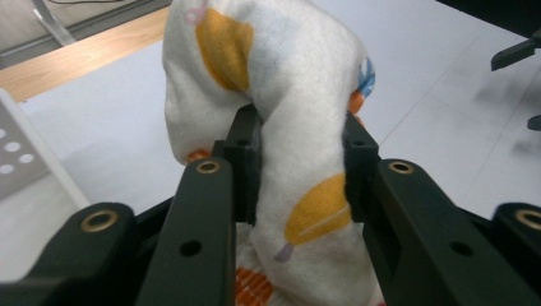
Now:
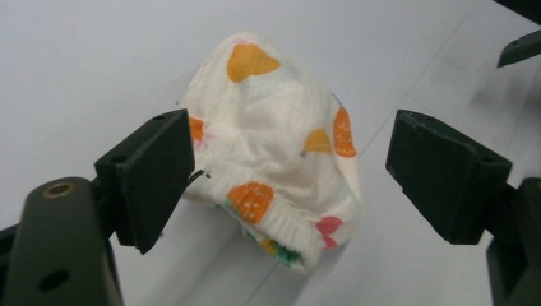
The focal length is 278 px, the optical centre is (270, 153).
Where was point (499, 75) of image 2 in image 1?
[499, 79]
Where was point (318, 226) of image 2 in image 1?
hidden
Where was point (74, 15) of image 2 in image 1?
hidden
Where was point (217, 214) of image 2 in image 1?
hidden
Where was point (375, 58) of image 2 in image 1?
[403, 70]
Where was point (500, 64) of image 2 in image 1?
[493, 68]
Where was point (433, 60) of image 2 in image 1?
[446, 71]
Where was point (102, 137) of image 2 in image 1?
hidden
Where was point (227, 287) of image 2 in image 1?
hidden
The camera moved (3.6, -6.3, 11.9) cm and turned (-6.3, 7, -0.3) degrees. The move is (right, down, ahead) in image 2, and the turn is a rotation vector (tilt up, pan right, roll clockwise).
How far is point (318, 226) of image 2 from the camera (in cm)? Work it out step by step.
Same point in image 1: hidden, so can't triangulate
Estimated depth: about 12.5 cm
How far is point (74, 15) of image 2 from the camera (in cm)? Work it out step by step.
Same point in image 1: hidden, so can't triangulate
Estimated depth: about 21.4 cm
